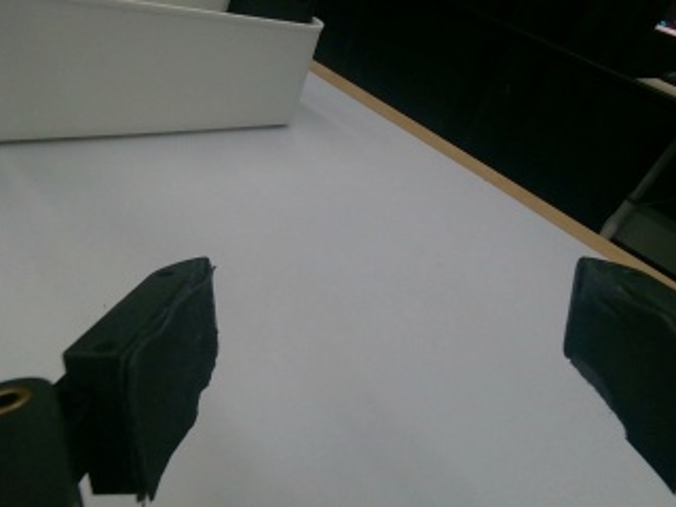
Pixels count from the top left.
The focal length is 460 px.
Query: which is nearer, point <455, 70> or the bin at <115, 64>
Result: The bin at <115, 64>
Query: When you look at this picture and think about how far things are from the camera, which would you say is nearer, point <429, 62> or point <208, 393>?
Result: Point <208, 393>
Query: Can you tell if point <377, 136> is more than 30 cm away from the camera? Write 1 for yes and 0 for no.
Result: 1
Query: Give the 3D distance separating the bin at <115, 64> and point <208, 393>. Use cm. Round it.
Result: 23 cm
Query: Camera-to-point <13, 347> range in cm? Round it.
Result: 19 cm
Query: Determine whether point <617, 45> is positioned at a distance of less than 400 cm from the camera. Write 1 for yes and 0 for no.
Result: 1
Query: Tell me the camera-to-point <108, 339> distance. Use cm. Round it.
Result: 7 cm
